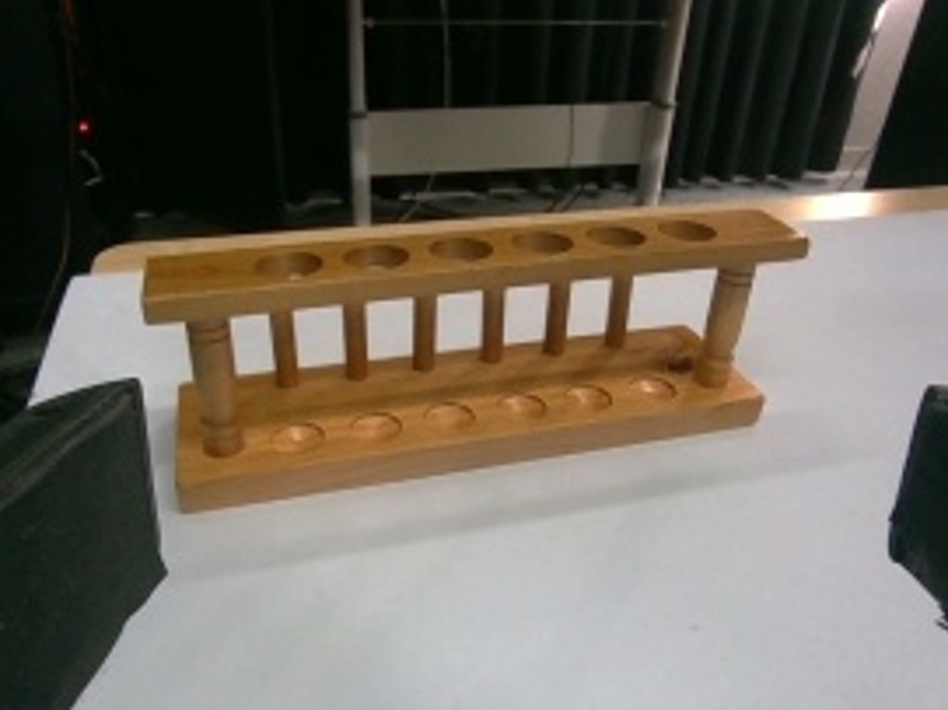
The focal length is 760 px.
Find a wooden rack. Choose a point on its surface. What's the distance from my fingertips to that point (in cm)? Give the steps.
Where the fingertips would meet: pixel (515, 432), depth ≈ 11.4 cm
Wooden rack: pixel (295, 428), depth ≈ 29.6 cm
Ahead = object depth - fingertip depth = 29.6 - 11.4 = 18.2 cm
Right of the fingertips ≈ -7.0 cm
Down from the fingertips ≈ 1.0 cm
Distance = √(ahead² + right² + down²) = √(18.2² + (-7.0)² + 1.0²) = 19.5 cm
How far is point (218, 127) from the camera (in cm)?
169.2
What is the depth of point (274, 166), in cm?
163.1
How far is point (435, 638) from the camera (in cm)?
22.9
